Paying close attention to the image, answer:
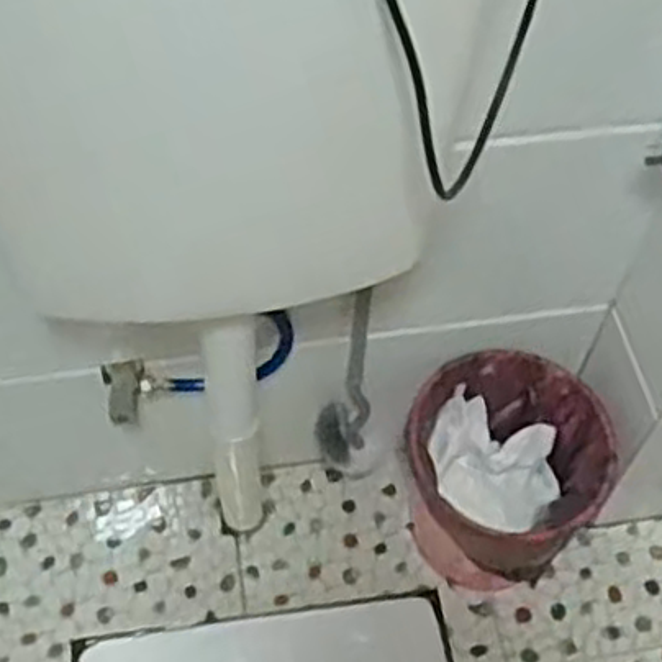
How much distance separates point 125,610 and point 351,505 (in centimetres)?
29.8

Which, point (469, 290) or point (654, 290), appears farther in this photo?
point (469, 290)

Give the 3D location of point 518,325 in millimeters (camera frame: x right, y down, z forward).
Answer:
(222, -7, 1269)

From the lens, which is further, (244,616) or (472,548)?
(244,616)

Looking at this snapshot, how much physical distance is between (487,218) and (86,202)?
0.590 m

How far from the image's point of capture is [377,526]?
1.352m

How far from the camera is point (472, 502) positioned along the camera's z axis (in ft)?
4.101

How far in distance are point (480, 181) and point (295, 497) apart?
0.457 meters

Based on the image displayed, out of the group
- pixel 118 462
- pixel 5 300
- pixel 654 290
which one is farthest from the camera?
pixel 118 462

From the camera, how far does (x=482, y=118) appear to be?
81.8 centimetres

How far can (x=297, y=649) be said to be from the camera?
1.285 meters

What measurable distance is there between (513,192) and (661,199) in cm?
25.0

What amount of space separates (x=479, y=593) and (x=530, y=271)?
1.294ft

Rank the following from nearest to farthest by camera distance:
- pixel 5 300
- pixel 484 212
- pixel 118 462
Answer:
pixel 5 300 → pixel 484 212 → pixel 118 462

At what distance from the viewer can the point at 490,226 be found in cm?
124.8

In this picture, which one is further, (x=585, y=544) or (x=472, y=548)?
(x=585, y=544)

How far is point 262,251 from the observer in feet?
2.903

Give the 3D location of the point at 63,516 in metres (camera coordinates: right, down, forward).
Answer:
(-0.329, 0.228, 1.337)

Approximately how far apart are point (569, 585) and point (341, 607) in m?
0.276

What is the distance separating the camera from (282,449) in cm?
129.7

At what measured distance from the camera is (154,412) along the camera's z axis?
53.08 inches

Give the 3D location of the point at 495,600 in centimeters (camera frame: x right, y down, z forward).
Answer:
(19.7, 32.2, 131.1)

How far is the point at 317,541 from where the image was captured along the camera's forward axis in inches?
52.79
